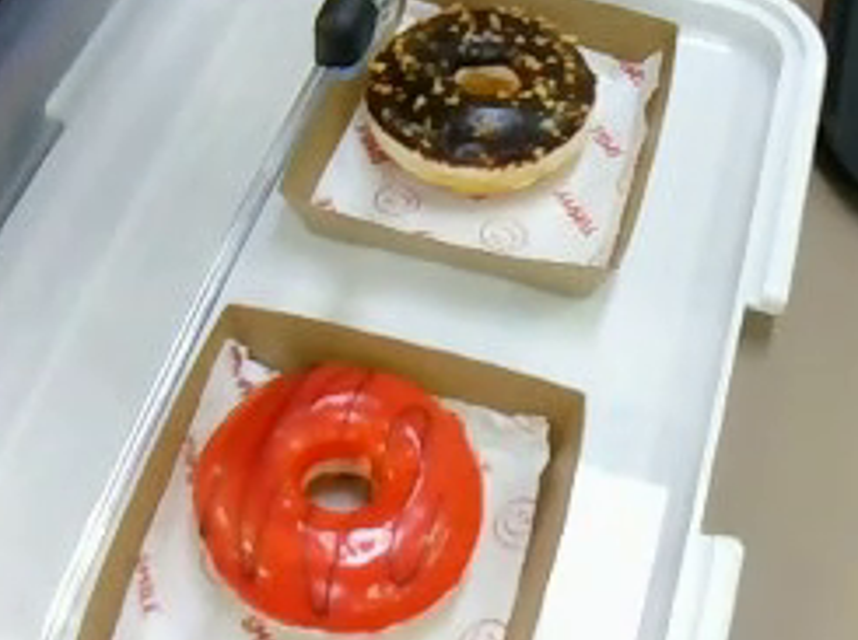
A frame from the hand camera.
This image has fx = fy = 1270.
With y growing downward, would a filter keeping objects whose y is greater than the y of the red-glazed donut @ (365, 568) keep the chocolate donut @ (481, 92)?
Answer:
no
If you cropped rows off the bottom of the photo one at a time, which of the red-glazed donut @ (365, 568) or the chocolate donut @ (481, 92) would disappear first?
Answer:
the red-glazed donut
